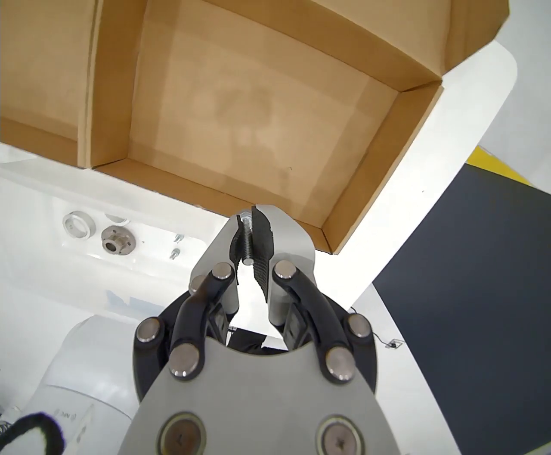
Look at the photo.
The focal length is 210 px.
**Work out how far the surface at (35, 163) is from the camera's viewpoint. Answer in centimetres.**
Looks like 23.2 centimetres.

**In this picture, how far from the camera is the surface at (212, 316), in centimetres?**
About 7.6 centimetres.

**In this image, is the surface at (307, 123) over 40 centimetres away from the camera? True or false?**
false

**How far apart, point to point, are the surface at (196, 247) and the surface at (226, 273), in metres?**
Estimated: 0.287 metres.

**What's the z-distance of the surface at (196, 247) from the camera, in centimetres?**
About 35.3 centimetres from the camera.

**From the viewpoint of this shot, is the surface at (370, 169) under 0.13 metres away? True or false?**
false

